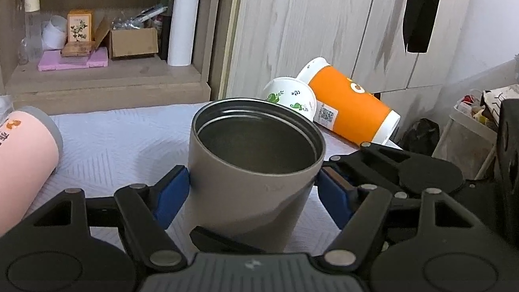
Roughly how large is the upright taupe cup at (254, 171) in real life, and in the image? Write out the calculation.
Physical size: about 6.2 cm
Endpoints: (189, 147), (309, 192)
Apparent size = sqrt((309 - 189)^2 + (192 - 147)^2) = 128 px
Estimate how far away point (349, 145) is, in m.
0.367
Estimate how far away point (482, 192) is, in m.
0.121
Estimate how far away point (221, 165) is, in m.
0.127
